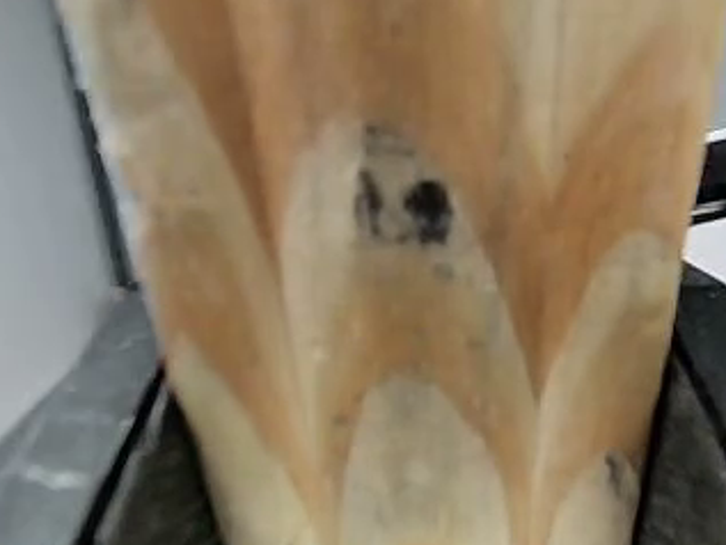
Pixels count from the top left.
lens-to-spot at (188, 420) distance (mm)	64
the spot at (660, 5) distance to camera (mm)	51
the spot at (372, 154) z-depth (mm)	51
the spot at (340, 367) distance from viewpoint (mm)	58
